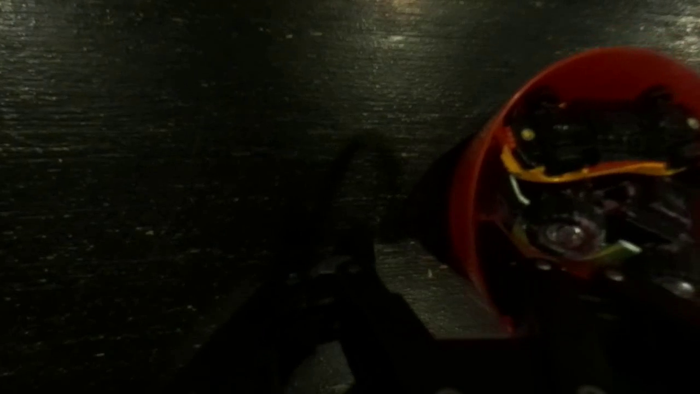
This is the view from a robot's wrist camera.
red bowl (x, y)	<618, 71>
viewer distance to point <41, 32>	0.154 meters.
